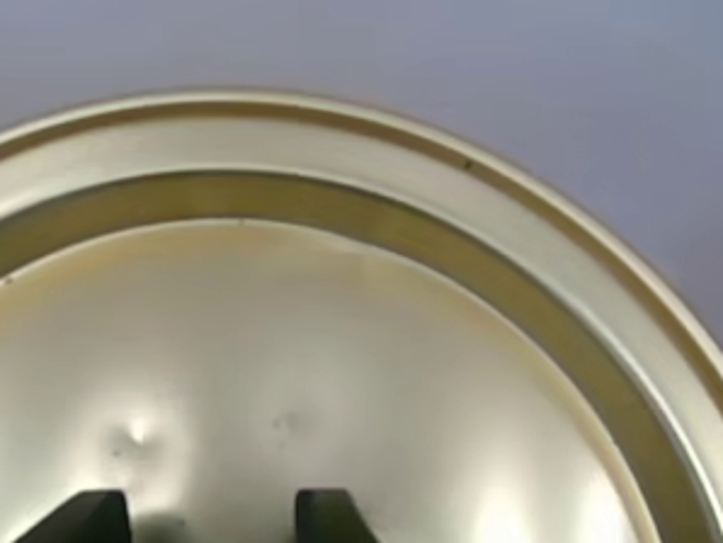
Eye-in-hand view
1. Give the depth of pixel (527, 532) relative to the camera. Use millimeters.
143 millimeters
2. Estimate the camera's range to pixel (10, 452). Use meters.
0.143 meters
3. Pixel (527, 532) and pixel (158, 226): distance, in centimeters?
7.6 centimeters
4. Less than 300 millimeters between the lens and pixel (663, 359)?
yes
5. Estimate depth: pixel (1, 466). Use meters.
0.142 meters
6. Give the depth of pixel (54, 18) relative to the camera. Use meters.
0.237 meters
